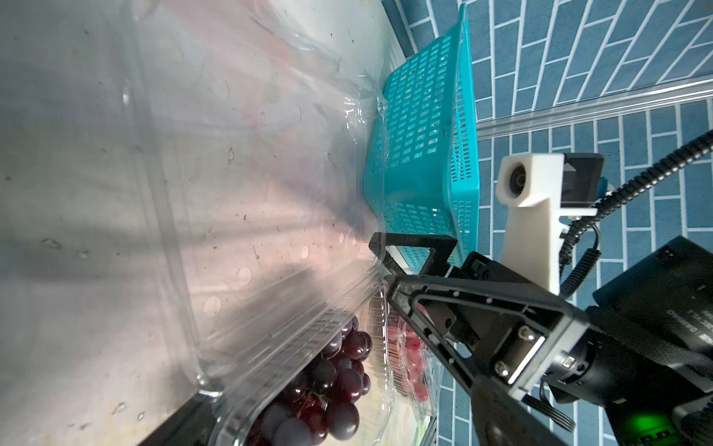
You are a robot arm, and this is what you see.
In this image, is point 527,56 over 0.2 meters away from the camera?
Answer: yes
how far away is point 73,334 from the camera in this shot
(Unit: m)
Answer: ~0.097 meters
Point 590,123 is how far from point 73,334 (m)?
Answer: ~0.869 meters
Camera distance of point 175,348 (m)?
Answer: ~0.128 meters
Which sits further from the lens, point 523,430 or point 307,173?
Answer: point 307,173
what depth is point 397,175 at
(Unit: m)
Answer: ~0.255 meters
